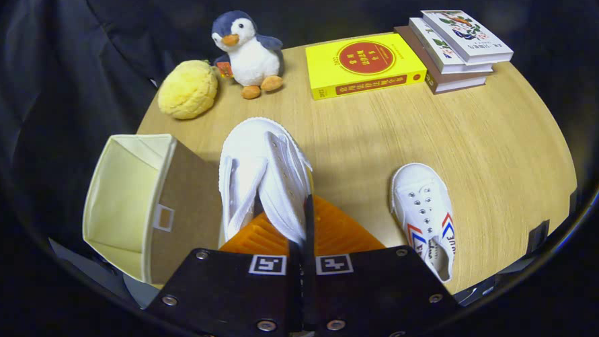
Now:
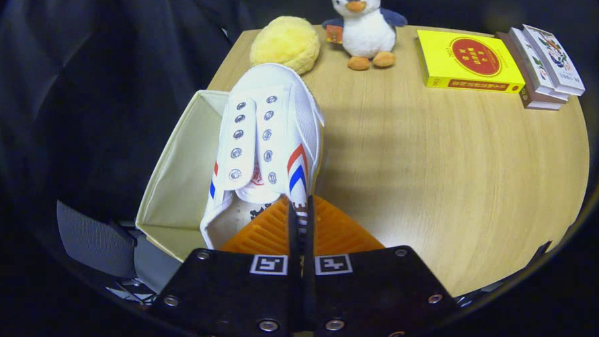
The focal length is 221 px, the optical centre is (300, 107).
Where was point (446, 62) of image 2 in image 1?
[332, 72]
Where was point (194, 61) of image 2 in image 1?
[129, 113]
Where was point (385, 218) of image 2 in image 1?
hidden
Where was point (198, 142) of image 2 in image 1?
[118, 178]
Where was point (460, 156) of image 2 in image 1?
[358, 160]
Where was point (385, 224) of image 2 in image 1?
hidden
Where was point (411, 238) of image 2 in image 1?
hidden
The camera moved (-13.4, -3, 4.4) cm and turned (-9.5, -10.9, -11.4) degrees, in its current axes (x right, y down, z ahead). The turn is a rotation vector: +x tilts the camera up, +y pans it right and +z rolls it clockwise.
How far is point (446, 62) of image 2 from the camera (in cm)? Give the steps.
Same point in image 1: (332, 72)
Lens distortion: too large to triangulate
Estimated depth ≈ 38.7 cm
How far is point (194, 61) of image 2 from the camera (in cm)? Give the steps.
Same point in image 1: (129, 113)
Lens distortion: too large to triangulate
Estimated depth ≈ 87.5 cm
